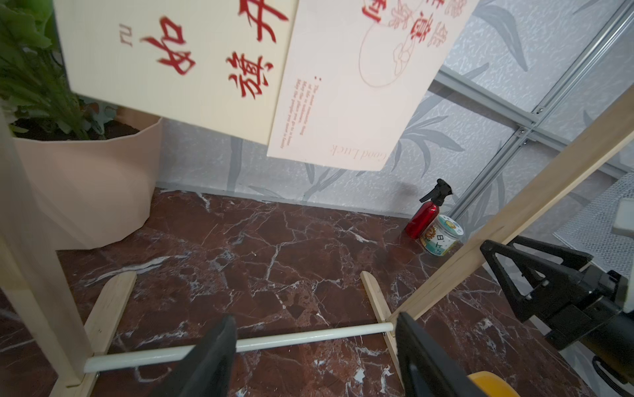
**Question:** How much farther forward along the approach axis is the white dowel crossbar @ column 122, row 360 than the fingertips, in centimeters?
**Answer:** Approx. 7.9 cm.

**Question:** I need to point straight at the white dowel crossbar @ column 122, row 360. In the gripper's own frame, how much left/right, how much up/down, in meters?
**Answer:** Shift 0.212 m left and 0.171 m down.

